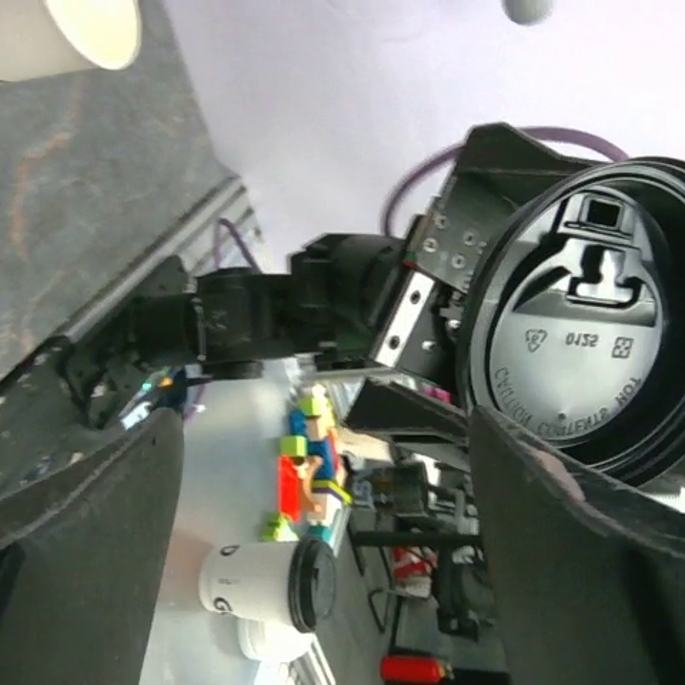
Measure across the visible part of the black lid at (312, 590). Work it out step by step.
Actual span ≈ 8.6 cm
Edge pixels: (312, 537), (312, 631)
Span in the image = 631 − 537 = 94 px
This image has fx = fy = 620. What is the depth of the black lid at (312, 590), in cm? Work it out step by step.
Depth = focal length × actual span / span in the image = 620 × 8.6 / 94 = 56.7 cm
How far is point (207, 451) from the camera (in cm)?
64.7
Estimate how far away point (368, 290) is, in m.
0.31
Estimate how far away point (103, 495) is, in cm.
9.6
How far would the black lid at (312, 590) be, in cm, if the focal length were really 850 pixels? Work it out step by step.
Depth = focal length × actual span / span in the image = 850 × 8.6 / 94 = 77.8 cm
